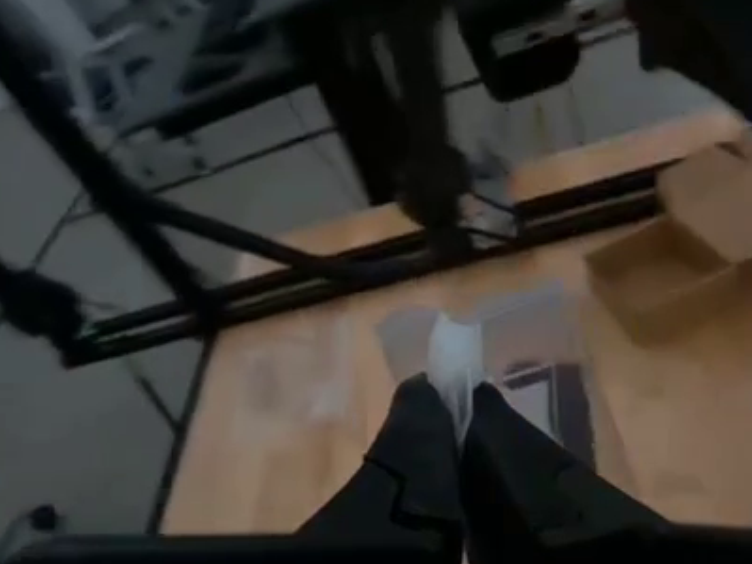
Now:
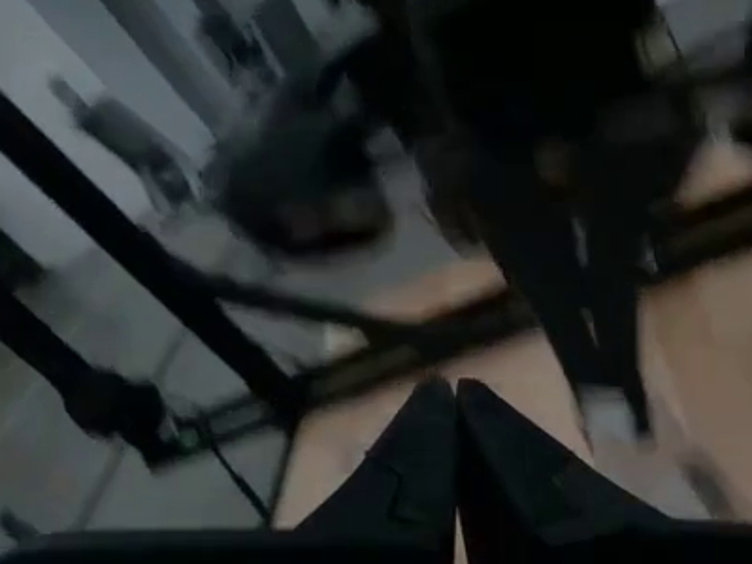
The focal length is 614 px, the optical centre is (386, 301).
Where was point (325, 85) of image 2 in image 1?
[258, 31]
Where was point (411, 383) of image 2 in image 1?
[319, 311]
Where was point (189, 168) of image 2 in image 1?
[71, 67]
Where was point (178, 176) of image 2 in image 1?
[62, 73]
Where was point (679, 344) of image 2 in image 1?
[523, 298]
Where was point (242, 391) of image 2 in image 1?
[161, 306]
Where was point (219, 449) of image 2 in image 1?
[131, 354]
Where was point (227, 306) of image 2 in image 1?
[168, 230]
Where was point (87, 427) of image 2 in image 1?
[21, 329]
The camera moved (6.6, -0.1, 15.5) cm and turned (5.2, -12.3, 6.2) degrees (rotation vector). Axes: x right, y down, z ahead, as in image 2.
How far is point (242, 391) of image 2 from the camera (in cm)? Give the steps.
Same point in image 1: (161, 306)
Lens distortion: small
Corrected for the turn = (161, 306) rotated by (-5.2, 12.3, -6.2) degrees = (305, 377)
Disparity in x = 305 - 242 = 63 px
Pixels from centre = 305 - 386 = -81 px
Depth = (focal length * move right - pixels from centre * move ahead) / disparity = (614 * 6.6 - (-81) * 15.5) / 63 = (4052.4 - (-1255.5)) / 63 = 5307.9 / 63 = 84.3 cm
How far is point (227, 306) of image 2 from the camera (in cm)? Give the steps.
Same point in image 1: (168, 230)
Lens distortion: small
Corrected for the turn = (168, 230) rotated by (-5.2, 12.3, -6.2) degrees = (305, 304)
Disparity in x = 305 - 227 = 78 px
Pixels from centre = 305 - 386 = -81 px
Depth = (focal length * move right - pixels from centre * move ahead) / disparity = (614 * 6.6 - (-81) * 15.5) / 78 = (4052.4 - (-1255.5)) / 78 = 5307.9 / 78 = 68.0 cm
